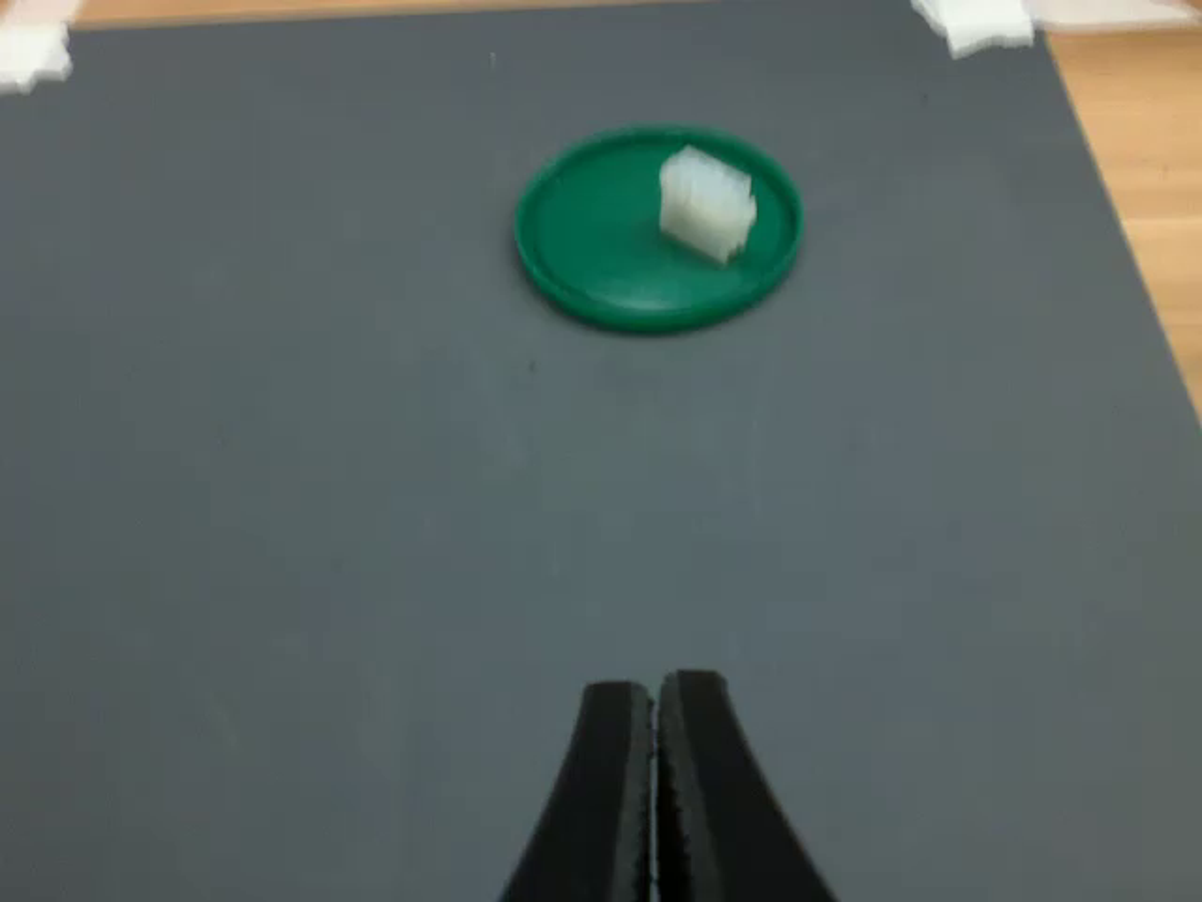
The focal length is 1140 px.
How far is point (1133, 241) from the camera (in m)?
0.340
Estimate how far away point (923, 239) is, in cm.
34.5
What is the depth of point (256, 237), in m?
0.362
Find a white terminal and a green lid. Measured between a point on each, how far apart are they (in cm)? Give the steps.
White terminal: pixel (707, 205), depth ~ 33.3 cm
Green lid: pixel (594, 252), depth ~ 34.6 cm
Gap across the image ~ 3.5 cm
Depth gap = 34.6 - 33.3 = 1.3 cm
Distance = sqrt(gap across the image**2 + depth gap**2) = sqrt(3.5**2 + 1.3**2) = 3.7 cm
